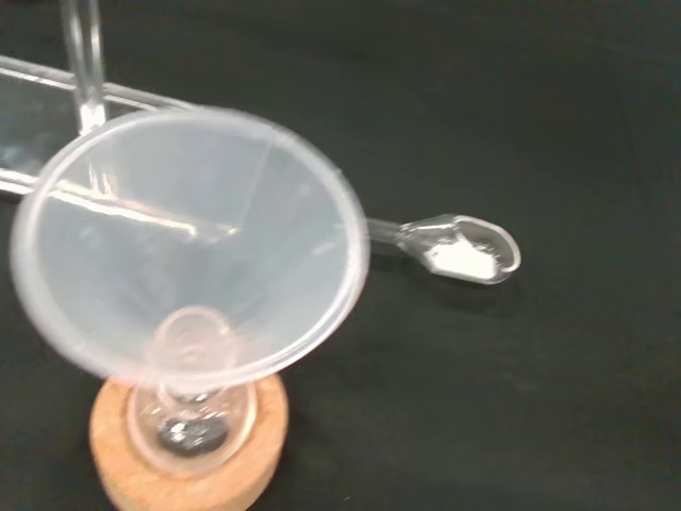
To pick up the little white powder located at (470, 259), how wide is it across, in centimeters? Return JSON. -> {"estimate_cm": 1.9}
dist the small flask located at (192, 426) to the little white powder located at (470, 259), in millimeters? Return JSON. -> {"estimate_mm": 195}
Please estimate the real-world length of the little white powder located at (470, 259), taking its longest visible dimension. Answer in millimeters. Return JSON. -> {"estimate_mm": 41}
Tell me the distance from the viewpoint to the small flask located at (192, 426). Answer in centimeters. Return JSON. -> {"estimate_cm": 25.7}
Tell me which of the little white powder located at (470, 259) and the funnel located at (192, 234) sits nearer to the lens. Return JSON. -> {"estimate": "funnel"}
